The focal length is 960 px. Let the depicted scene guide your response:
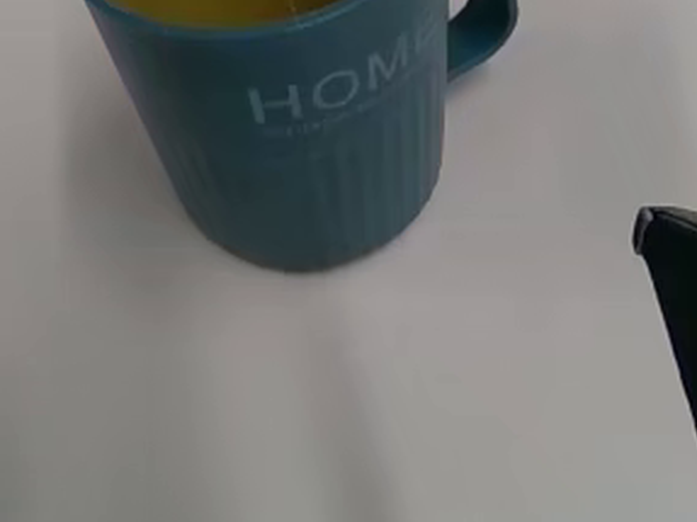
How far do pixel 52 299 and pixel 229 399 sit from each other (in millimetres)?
56

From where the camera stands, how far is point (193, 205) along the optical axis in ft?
0.76

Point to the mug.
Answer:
(280, 18)

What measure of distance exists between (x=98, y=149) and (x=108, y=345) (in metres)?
0.06

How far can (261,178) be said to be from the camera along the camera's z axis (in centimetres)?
20.4

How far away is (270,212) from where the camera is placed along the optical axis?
21.6cm

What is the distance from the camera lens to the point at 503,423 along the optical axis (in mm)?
221

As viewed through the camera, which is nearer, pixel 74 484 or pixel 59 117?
pixel 74 484

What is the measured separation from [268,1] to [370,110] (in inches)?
2.39

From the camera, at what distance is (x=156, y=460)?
22.4 centimetres

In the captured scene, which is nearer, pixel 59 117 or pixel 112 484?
pixel 112 484

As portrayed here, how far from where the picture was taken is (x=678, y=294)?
0.10m

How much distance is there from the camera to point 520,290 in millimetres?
237

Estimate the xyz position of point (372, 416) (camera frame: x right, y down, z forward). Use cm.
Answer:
(0.5, 3.5, 22.5)

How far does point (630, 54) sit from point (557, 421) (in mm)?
109

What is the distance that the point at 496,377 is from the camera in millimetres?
227

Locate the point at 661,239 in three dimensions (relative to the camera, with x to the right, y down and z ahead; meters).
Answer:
(0.032, -0.002, 0.102)
